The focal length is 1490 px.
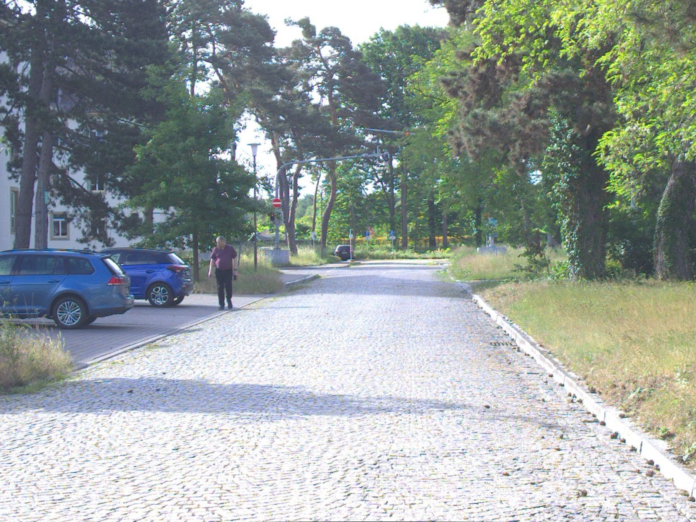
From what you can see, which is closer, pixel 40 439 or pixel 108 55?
pixel 40 439

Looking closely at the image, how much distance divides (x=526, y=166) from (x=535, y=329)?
50.7 feet

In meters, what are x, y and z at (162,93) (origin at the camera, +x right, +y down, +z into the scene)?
(-6.22, -5.58, 50.22)

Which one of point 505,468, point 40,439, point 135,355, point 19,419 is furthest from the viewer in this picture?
point 135,355

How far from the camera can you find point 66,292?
28.0 metres

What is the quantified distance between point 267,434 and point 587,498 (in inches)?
137

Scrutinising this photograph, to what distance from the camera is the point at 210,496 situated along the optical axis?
353 inches

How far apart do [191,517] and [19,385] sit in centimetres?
887

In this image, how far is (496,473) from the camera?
9.89 metres

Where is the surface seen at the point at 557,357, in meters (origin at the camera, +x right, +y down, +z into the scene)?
(2.67, 1.22, 18.96)

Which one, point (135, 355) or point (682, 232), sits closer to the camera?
point (135, 355)

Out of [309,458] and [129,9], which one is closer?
[309,458]

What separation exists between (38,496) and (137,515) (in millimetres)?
966

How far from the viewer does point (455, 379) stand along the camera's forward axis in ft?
55.0

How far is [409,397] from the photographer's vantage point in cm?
1457

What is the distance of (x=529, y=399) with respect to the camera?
14.7 m

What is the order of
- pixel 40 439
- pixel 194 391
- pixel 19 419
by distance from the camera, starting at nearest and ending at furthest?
pixel 40 439
pixel 19 419
pixel 194 391

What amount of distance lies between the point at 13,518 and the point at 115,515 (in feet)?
1.84

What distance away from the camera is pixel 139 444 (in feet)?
37.1

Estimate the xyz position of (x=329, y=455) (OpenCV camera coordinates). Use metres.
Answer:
(-0.13, 1.37, 10.53)

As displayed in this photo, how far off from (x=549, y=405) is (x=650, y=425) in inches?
107

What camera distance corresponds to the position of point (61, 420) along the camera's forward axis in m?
12.9

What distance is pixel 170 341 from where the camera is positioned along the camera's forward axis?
83.2ft
